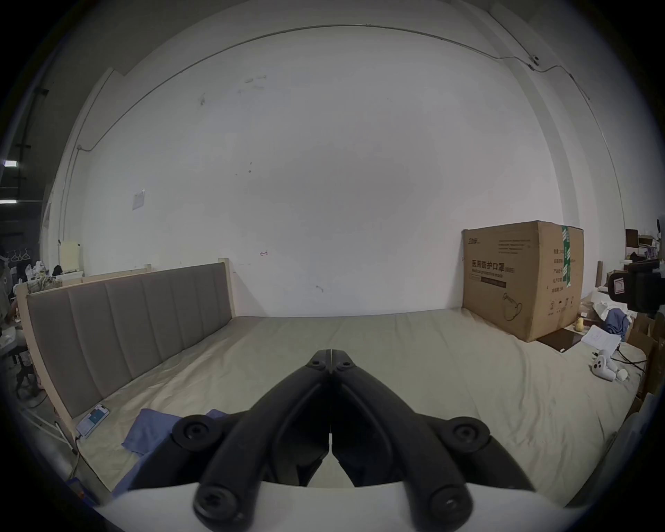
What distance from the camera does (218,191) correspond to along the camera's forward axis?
113.9 centimetres

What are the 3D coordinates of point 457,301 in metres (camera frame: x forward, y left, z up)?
(1.127, -0.821, -0.226)

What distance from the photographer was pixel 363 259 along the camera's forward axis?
1135mm

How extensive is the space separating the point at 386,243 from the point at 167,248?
161.2 centimetres

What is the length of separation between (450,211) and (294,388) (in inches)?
52.09

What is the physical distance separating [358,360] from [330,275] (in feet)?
1.942

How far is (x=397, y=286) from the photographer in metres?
1.138

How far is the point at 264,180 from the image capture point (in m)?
1.121

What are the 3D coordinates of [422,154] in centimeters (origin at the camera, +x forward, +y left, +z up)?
(104.9, -57.1, 71.8)

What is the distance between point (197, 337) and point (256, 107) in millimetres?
1555

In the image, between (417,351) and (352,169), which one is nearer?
(417,351)

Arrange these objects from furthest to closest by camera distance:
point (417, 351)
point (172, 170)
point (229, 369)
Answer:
point (172, 170) > point (417, 351) > point (229, 369)

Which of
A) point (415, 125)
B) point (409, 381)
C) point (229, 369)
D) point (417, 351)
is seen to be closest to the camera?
point (409, 381)

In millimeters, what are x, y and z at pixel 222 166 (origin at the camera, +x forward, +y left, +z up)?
(1121, 767, 705)

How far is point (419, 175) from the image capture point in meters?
1.067

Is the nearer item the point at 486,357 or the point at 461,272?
the point at 486,357

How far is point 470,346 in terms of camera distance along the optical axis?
0.613 m

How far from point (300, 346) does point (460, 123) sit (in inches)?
69.63

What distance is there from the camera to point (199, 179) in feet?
3.725

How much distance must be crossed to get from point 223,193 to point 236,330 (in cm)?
88.5

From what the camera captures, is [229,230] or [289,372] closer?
[289,372]

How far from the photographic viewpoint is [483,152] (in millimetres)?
1002

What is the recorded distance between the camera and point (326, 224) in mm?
1128
